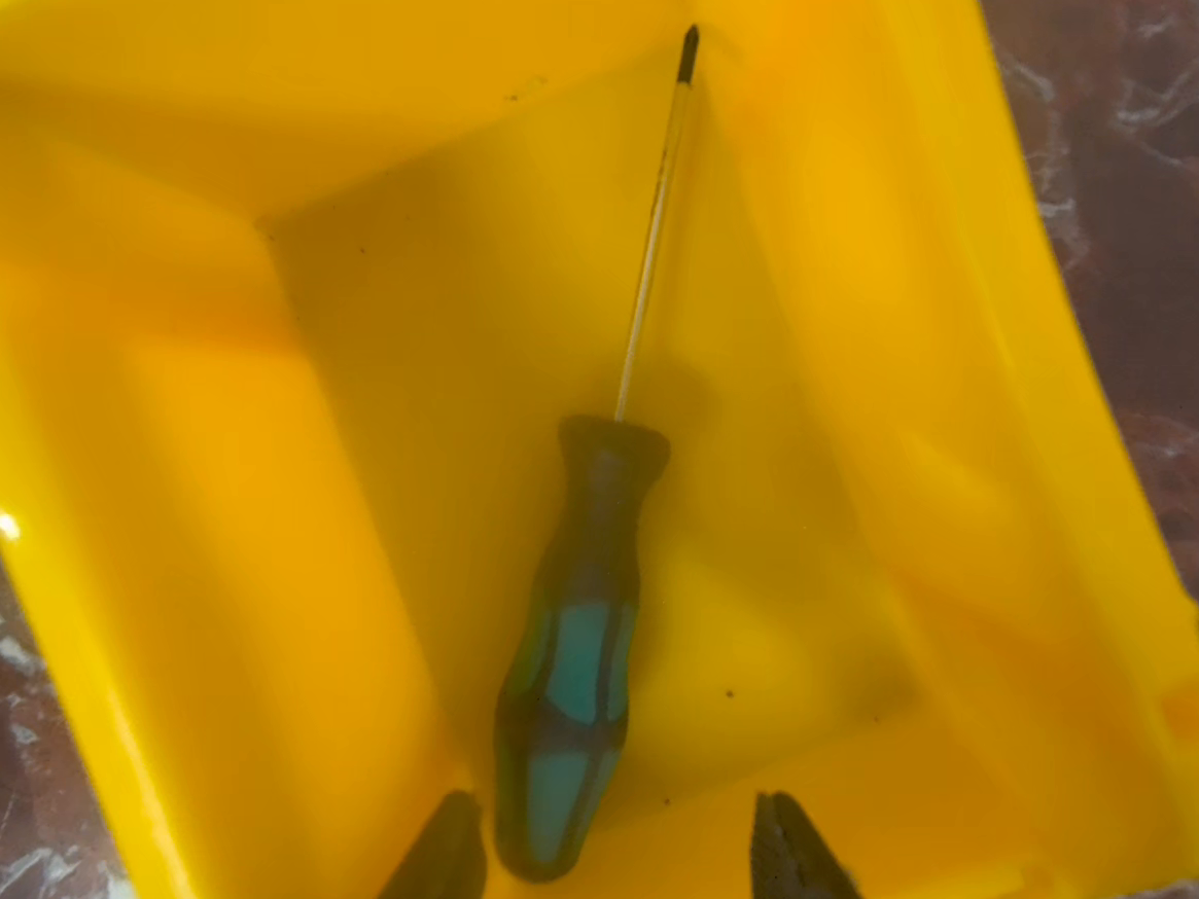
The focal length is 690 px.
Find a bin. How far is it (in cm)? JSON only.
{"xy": [75, 158], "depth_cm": 9.8}
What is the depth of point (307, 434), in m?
0.135
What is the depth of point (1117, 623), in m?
0.073
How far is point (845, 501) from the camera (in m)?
0.146
